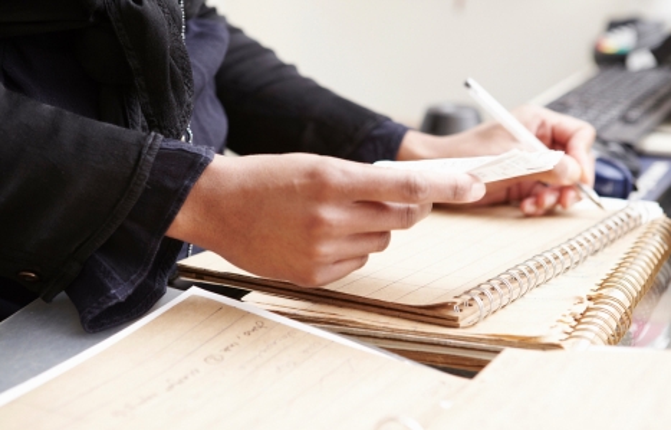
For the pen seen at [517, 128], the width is 1.0 cm.
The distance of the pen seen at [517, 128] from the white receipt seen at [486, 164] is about 19.2 cm.
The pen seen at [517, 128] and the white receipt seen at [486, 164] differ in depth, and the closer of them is the white receipt.
